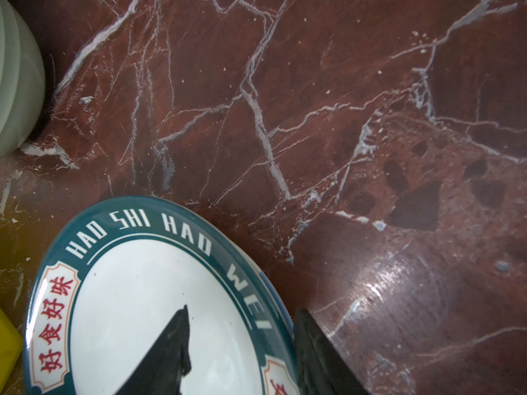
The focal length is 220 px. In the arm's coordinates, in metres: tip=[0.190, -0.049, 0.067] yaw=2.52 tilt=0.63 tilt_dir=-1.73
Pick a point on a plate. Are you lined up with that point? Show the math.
Plate: at (137, 260)
Spot straight below the gripper: (245, 306)
Offset right in the image ≈ -0.078 m
Offset up in the image ≈ 0.014 m
Image right, in the arm's axes = (cos(yaw), sin(yaw)) = (cos(2.52), sin(2.52)) = (-0.813, 0.582)
Image up, in the arm's axes = (-sin(yaw), cos(yaw)) = (-0.582, -0.813)
Move = offset right × image right + offset up × image up = -0.078 × (-0.813, 0.582) + 0.014 × (-0.582, -0.813) = (0.055, -0.057) m
Goal = tip + move = (0.190, -0.049) + (0.055, -0.057) = (0.245, -0.106) m
Length of the move = √(0.055² + (-0.057)²) = 0.079 m
Lined up (within 0.02 m)? 0.079 ≥ 0.02, so no
